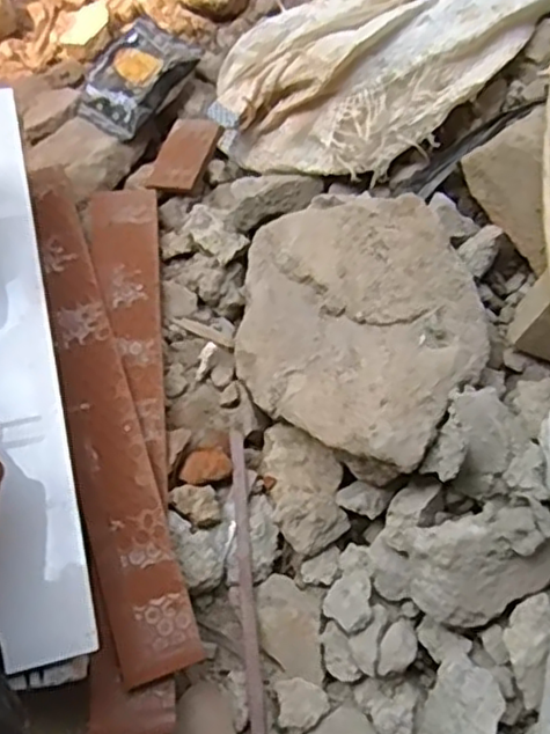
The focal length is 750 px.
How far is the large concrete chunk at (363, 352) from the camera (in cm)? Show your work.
Endpoints: (403, 196), (405, 473)
Actual size ≈ 19.9 cm
Size in pixels = √((405 − 403)² + (473 − 196)²) = 277 px
Distance from the camera = focal length × actual size / size in pixels = 750 × 19.9 / 277 = 53.9 cm
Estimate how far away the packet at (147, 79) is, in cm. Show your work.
Endpoints: (170, 33), (99, 129)
Actual size ≈ 10.9 cm
Size in pixels = √((170 − 99)² + (129 − 33)²) = 119 px
Distance from the camera = focal length × actual size / size in pixels = 750 × 10.9 / 119 = 68.7 cm
